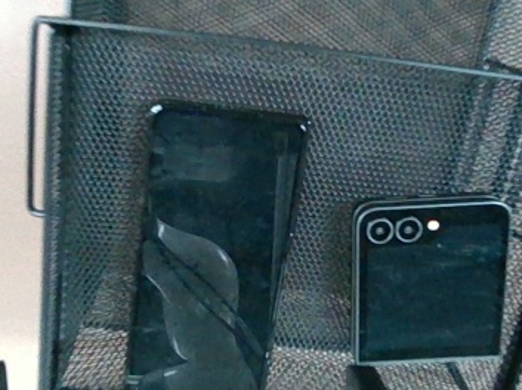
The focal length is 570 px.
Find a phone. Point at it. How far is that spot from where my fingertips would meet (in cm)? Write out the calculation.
Where the fingertips would meet: pixel (181, 378), depth ≈ 16.4 cm
Phone: pixel (431, 256), depth ≈ 27.0 cm
Ahead = object depth - fingertip depth = 27.0 - 16.4 = 10.6 cm
Right of the fingertips ≈ 11.1 cm
Down from the fingertips ≈ -1.9 cm
Distance = √(ahead² + right² + down²) = √(10.6² + 11.1² + (-1.9)²) = 15.5 cm
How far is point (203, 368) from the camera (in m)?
0.307
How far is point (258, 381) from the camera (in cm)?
31.0
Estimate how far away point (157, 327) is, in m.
0.301
